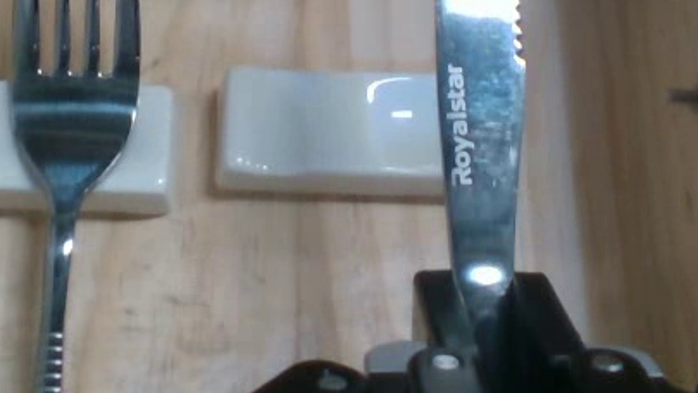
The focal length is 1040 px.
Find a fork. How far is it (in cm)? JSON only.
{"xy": [73, 118], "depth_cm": 26.8}
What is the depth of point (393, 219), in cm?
29.0
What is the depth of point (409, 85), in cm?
28.5
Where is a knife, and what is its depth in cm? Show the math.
Position in the image: (478, 37)
Edge pixels: (436, 55), (523, 55)
Size in the image = 523 - 436 = 87 px
Real size: about 1.5 cm
Distance from the camera = focal length * real size / size in the image = 1040 * 1.5 / 87 = 17.9 cm
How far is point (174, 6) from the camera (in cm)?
30.7
